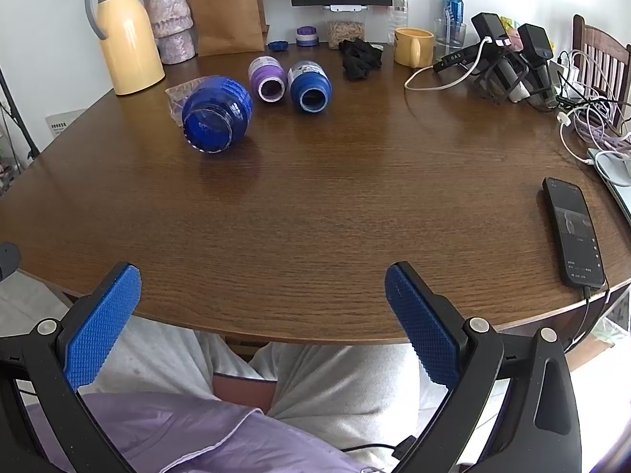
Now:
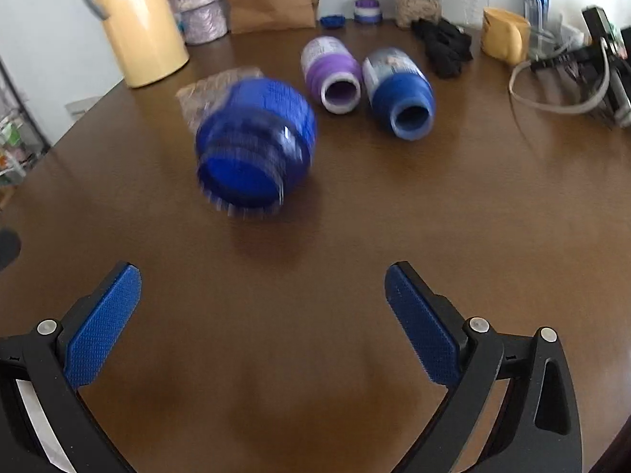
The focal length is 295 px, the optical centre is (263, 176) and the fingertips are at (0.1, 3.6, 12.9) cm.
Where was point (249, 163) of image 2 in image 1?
[212, 118]
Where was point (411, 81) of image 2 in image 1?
[314, 77]
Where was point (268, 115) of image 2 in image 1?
[225, 94]
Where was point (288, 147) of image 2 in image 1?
[236, 112]
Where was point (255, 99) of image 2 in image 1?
[217, 85]
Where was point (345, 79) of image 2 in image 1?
[274, 80]
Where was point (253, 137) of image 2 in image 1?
[216, 105]
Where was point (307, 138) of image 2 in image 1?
[247, 110]
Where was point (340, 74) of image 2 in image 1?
[271, 77]
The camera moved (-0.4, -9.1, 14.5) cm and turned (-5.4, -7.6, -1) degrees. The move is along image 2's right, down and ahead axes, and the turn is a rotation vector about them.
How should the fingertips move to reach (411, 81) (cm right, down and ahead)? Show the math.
Match in image 1: (314, 77)
Lens distortion: too large to triangulate
Depth ~ 22.4 cm
Right of the camera ~ 12.9 cm
Down from the camera ~ -8.3 cm
Offset = (right, down, depth) - fingertips = (12.9, -8.3, 22.4) - (0.1, 3.6, 12.9) = (12.8, -11.9, 9.5) cm
Between the fingers? no
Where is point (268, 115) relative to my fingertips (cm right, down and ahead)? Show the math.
Match in image 1: (225, 94)
Lens distortion: too large to triangulate
Depth ~ 18.9 cm
Right of the camera = (x - centre x) * depth / focal length = (268 - 263) * 18.9 / 295 = 0.3 cm
Down from the camera = (y - centre y) * depth / focal length = (115 - 176) * 18.9 / 295 = -3.9 cm
Offset = (right, down, depth) - fingertips = (0.3, -3.9, 18.9) - (0.1, 3.6, 12.9) = (0.2, -7.5, 6.0) cm
Between the fingers? no
